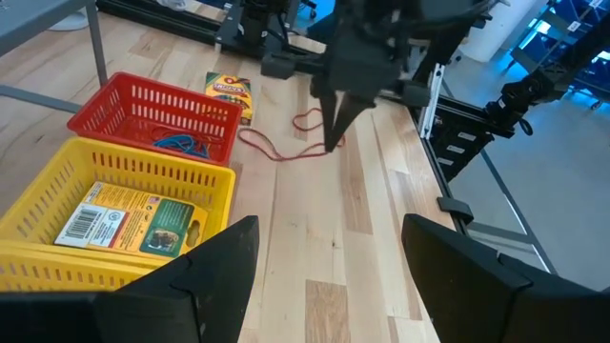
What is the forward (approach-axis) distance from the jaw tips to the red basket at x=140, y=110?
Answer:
29.7 centimetres.
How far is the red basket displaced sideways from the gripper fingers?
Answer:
22.3 centimetres left.
